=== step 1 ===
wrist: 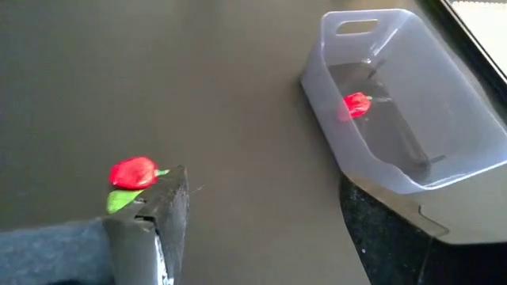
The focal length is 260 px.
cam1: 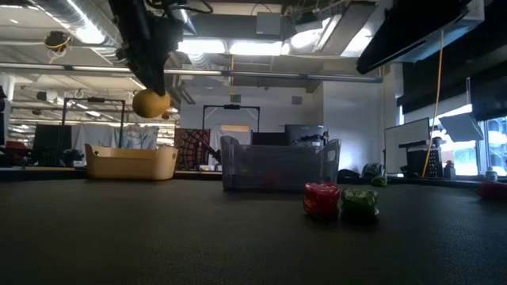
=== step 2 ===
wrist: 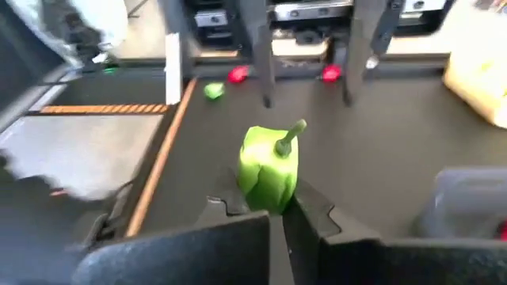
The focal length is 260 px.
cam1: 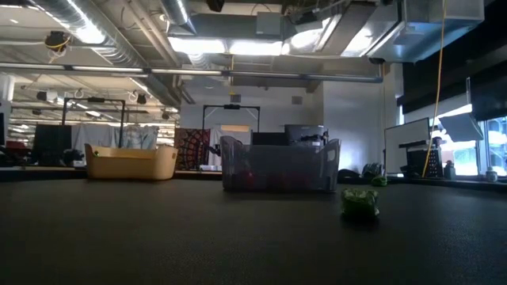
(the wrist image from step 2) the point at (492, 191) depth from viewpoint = 305 mm
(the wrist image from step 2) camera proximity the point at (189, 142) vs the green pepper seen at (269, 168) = The green pepper seen at (269, 168)
